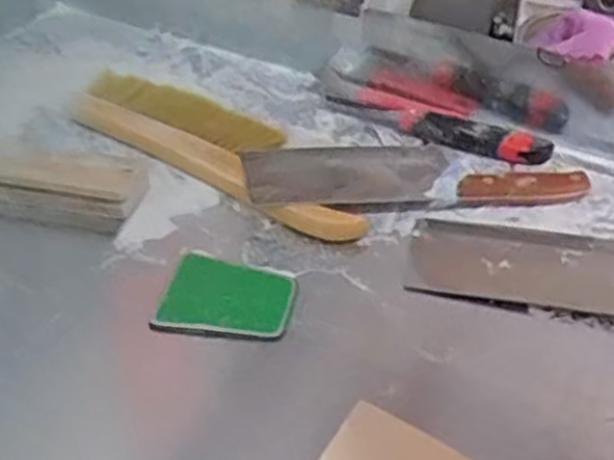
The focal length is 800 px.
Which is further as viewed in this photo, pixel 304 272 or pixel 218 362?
pixel 304 272

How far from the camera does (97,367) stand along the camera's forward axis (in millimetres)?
550

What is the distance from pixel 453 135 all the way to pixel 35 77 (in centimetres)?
45.2

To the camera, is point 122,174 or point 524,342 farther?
point 122,174

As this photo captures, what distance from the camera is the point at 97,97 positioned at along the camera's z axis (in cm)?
77.8

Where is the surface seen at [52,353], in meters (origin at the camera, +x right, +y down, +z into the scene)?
(-0.179, 0.087, 0.558)

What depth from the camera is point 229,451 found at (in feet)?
1.64

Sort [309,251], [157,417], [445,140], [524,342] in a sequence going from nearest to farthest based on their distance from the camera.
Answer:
[157,417]
[524,342]
[309,251]
[445,140]

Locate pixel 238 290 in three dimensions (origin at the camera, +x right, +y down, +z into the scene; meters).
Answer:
(-0.052, 0.046, 0.610)

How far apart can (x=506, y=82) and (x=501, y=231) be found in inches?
8.32

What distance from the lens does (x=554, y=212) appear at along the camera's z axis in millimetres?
706

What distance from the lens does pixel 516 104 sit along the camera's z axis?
0.82 m

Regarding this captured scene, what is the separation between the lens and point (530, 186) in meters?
0.71

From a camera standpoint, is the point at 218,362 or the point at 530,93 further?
the point at 530,93

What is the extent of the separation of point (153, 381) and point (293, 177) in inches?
9.08

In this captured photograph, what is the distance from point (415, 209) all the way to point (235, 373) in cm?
23.4

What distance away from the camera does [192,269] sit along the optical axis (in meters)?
0.62

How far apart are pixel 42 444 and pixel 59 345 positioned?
0.282 feet

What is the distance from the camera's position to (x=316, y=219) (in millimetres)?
667

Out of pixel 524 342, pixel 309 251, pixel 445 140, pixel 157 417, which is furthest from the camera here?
pixel 445 140

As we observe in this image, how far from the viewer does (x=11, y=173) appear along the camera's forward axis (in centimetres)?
68.0

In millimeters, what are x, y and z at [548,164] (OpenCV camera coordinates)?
(233, -63, 775)

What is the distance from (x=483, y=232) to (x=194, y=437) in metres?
0.31
